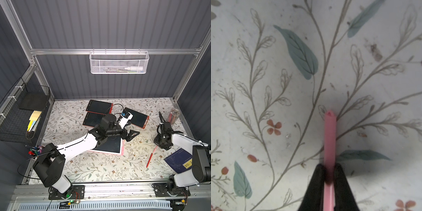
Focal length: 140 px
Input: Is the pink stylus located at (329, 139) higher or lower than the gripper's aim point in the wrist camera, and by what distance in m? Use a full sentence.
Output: To line the gripper up with the pink stylus located at (329, 139) in its own frame, it must move 0.024 m up.
